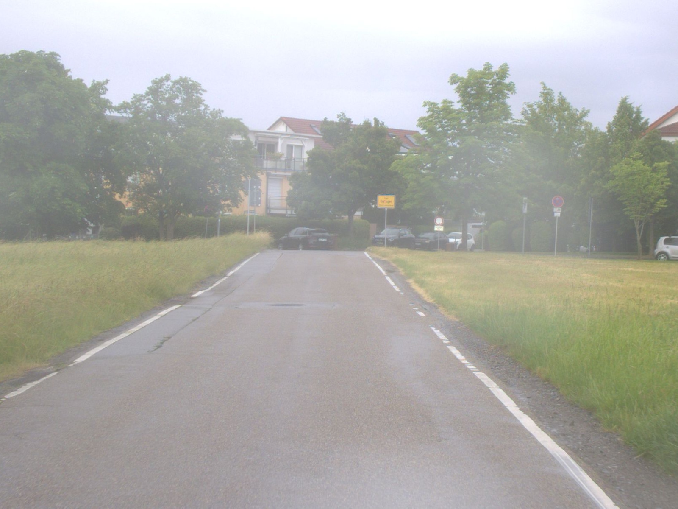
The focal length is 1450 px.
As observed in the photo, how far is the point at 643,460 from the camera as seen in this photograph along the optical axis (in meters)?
10.1

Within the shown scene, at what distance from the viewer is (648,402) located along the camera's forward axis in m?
11.8

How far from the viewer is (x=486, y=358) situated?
58.7ft

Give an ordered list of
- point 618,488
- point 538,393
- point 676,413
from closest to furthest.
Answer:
1. point 618,488
2. point 676,413
3. point 538,393

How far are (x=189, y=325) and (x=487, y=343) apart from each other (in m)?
4.88

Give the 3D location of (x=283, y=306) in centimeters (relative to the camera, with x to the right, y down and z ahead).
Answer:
(-103, 95, 2672)

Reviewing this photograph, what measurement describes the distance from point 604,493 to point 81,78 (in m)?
71.1

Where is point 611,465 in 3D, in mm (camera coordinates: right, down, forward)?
(1859, 1425, 9908)

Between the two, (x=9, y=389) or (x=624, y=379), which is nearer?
(x=624, y=379)

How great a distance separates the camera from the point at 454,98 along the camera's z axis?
75.9m

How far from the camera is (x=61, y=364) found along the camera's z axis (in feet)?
55.3

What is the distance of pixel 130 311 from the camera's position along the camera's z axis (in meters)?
24.2

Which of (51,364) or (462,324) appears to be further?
(462,324)

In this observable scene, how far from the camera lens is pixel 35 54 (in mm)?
77211

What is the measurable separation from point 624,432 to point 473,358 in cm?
624

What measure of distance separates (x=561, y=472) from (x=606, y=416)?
2.72 meters

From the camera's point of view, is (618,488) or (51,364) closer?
(618,488)

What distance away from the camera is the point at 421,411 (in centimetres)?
1226

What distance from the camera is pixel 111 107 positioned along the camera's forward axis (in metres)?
78.8

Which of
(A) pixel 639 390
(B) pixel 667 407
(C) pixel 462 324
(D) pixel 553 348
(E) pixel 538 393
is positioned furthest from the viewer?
(C) pixel 462 324

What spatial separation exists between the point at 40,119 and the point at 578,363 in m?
66.2

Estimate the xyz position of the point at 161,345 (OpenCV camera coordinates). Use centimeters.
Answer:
(-227, 115, 1856)

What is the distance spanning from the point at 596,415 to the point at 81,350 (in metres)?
7.94
